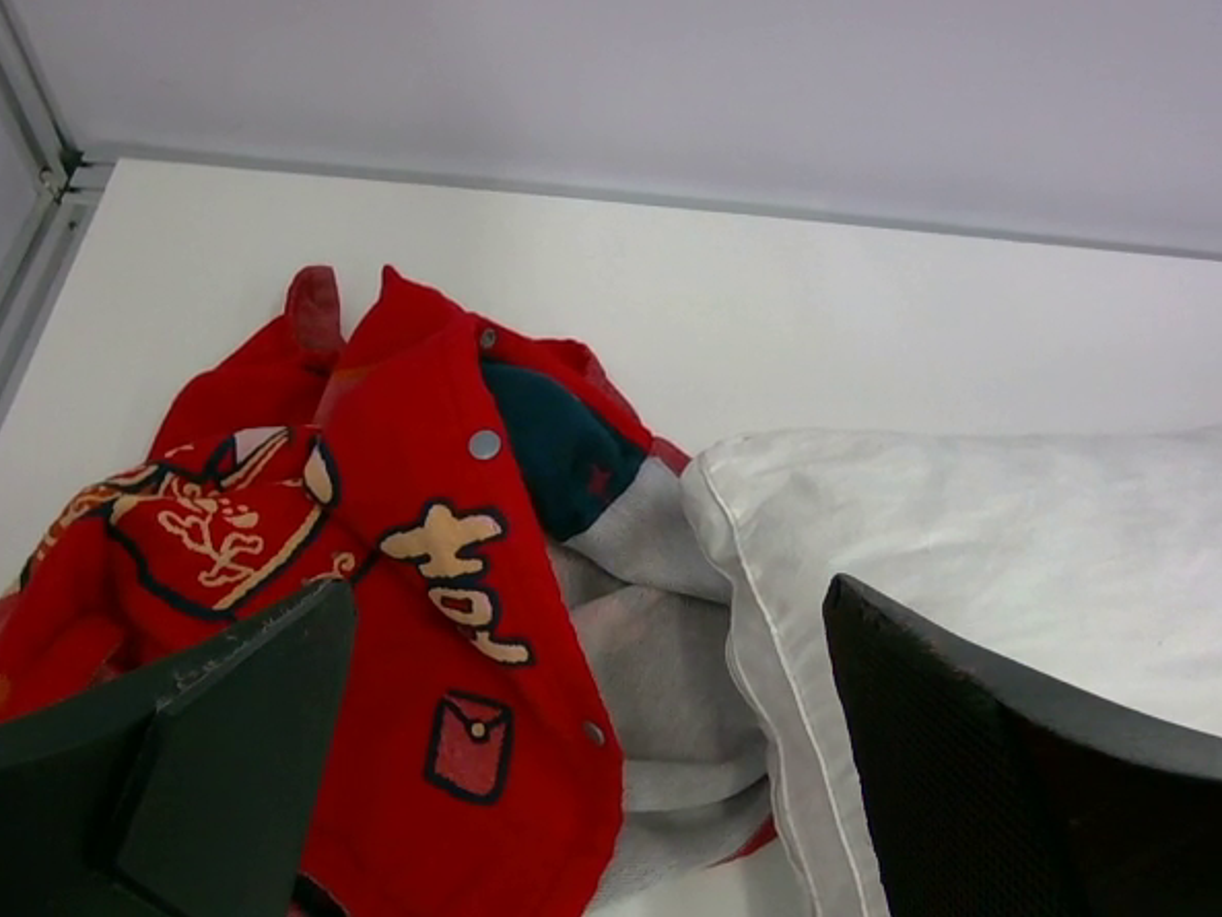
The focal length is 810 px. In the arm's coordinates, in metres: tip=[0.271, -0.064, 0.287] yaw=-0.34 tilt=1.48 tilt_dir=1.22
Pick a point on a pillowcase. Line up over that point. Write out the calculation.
Pillowcase: at (998, 565)
Where the gripper would land: (508, 849)
Offset right in the image ≈ 0.164 m
Offset up in the image ≈ 0.074 m
Image right, in the arm's axes = (cos(yaw), sin(yaw)) = (cos(-0.34), sin(-0.34)) = (0.943, -0.333)
Image up, in the arm's axes = (-sin(yaw), cos(yaw)) = (0.333, 0.943)
Move = offset right × image right + offset up × image up = 0.164 × (0.943, -0.333) + 0.074 × (0.333, 0.943) = (0.179, 0.015) m
Goal = tip + move = (0.271, -0.064) + (0.179, 0.015) = (0.450, -0.049) m
Distance to move = √(0.179² + 0.015²) = 0.180 m
Lined up before moving (within 0.02 m)? 0.180 ≥ 0.02, so no
